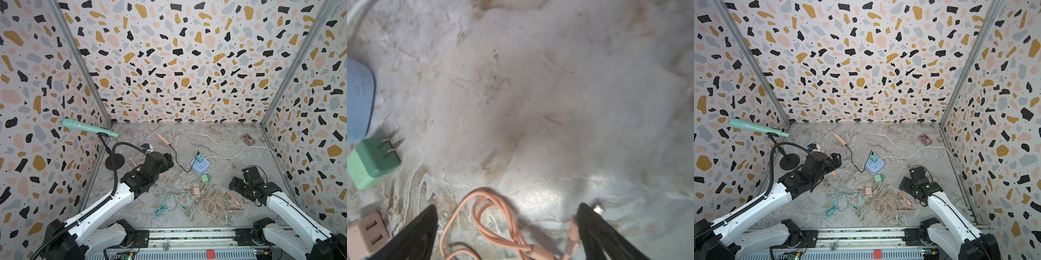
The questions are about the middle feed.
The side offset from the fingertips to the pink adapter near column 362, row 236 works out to 17.4 cm left.
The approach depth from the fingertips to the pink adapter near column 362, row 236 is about 3.8 cm.
